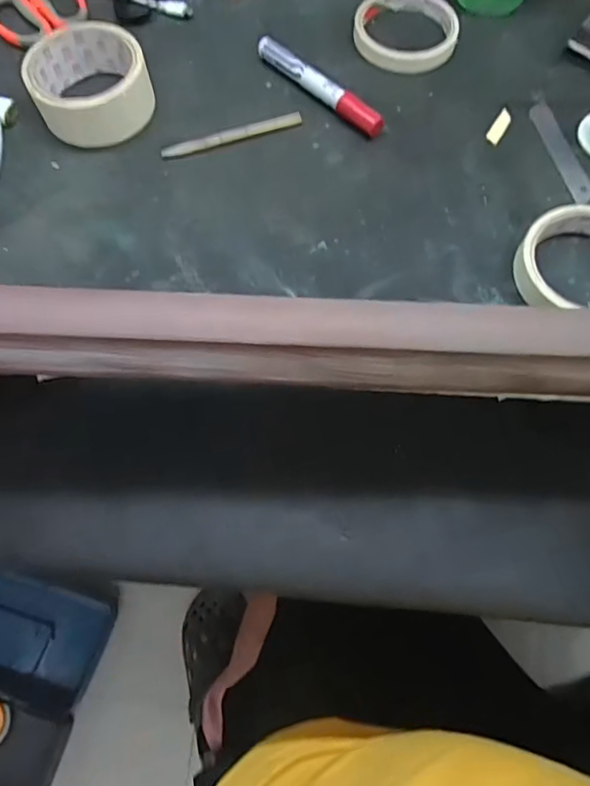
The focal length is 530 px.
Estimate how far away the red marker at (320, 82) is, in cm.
43.2
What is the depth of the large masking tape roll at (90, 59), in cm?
42.2
